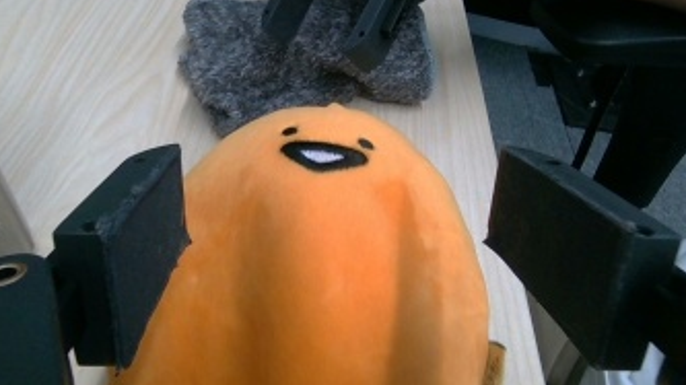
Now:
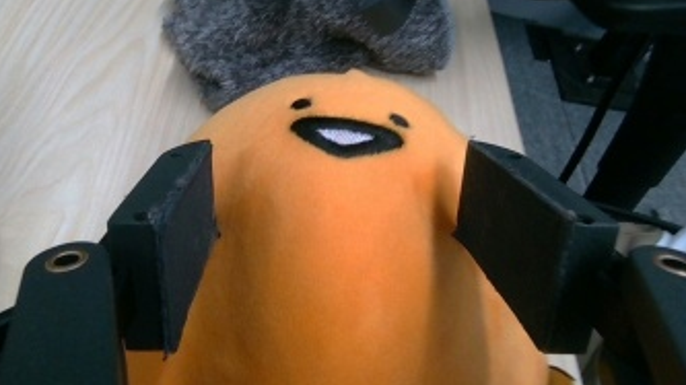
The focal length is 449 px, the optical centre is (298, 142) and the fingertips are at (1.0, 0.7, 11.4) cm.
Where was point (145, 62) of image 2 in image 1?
[162, 95]
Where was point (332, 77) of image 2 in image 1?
[316, 109]
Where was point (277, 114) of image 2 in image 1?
[270, 139]
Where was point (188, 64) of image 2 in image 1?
[200, 97]
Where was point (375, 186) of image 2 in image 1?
[343, 191]
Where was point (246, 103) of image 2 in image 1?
[247, 131]
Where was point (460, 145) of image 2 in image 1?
[420, 163]
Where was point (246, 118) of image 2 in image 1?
[246, 142]
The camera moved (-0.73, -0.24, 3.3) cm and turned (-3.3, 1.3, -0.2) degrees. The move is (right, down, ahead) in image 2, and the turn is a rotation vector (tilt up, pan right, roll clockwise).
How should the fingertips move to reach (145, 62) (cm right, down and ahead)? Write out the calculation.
Same point in image 1: (162, 95)
Lens distortion: small
Without the rotation = (162, 95) rotated by (3.3, -1.3, 0.2) degrees = (150, 68)
Parallax in y = 68 − 62 = 6 px, too small to triangulate
Depth ≈ 27.2 cm
Right of the camera = (x − centre x) × depth / focal length = (145 − 298) × 27.2 / 449 = -9.3 cm
Down from the camera = (y − centre y) × depth / focal length = (62 − 142) × 27.2 / 449 = -4.8 cm
Offset = (right, down, depth) − fingertips = (-9.3, -4.8, 27.2) − (1.0, 0.7, 11.4) = (-10.3, -5.5, 15.8) cm
Between the fingers? no
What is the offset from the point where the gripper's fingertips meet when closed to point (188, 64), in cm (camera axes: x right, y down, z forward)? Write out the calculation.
Same point in image 1: (200, 97)
Lens distortion: small
Without the rotation = (200, 97) rotated by (3.3, -1.3, 0.2) degrees = (189, 70)
Parallax in y = 70 − 64 = 6 px, too small to triangulate
Depth ≈ 23.7 cm
Right of the camera = (x − centre x) × depth / focal length = (188 − 298) × 23.7 / 449 = -5.8 cm
Down from the camera = (y − centre y) × depth / focal length = (64 − 142) × 23.7 / 449 = -4.1 cm
Offset = (right, down, depth) − fingertips = (-5.8, -4.1, 23.7) − (1.0, 0.7, 11.4) = (-6.8, -4.8, 12.3) cm
Between the fingers? no
